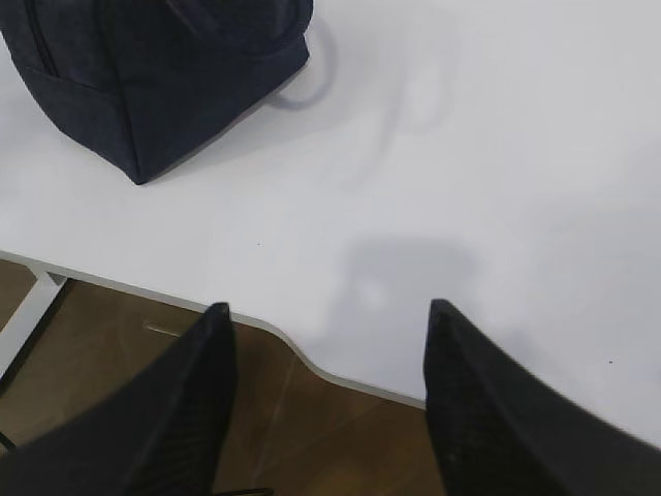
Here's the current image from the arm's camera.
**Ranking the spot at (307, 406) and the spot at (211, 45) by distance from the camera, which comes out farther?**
the spot at (307, 406)

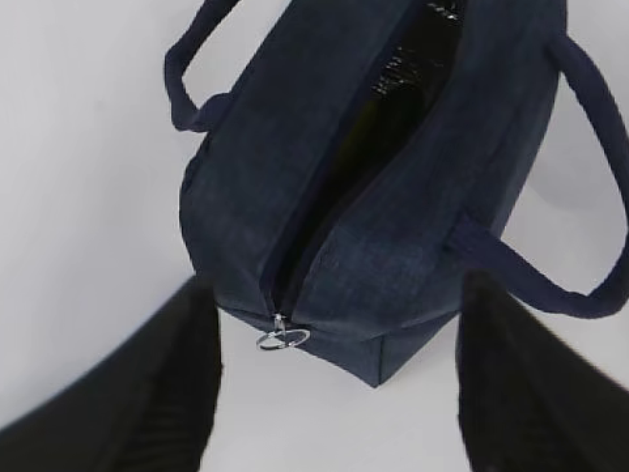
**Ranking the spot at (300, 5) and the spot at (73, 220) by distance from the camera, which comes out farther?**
the spot at (73, 220)

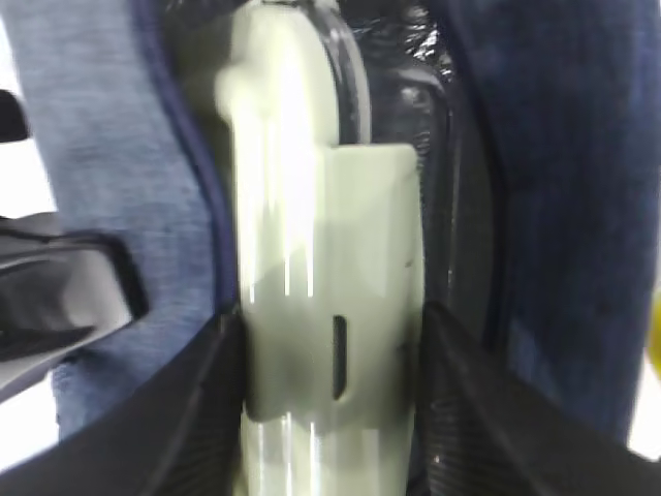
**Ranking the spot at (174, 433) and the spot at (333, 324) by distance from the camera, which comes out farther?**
the spot at (333, 324)

